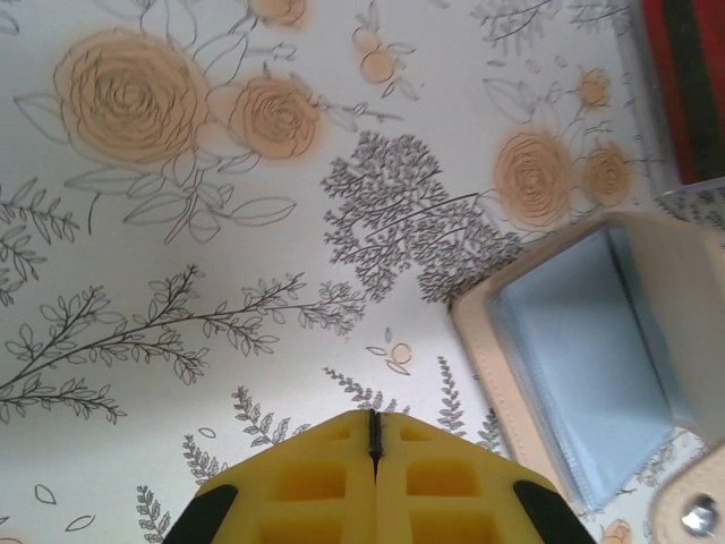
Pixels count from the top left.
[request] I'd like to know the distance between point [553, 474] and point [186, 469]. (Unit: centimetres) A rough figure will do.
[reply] 14 cm
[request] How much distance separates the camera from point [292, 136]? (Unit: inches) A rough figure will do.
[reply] 6 in
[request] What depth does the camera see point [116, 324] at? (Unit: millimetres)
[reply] 125 mm
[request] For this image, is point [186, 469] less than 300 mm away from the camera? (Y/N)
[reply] Y
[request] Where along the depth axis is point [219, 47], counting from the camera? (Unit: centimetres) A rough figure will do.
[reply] 14 cm
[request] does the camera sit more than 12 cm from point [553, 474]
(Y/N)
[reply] Y
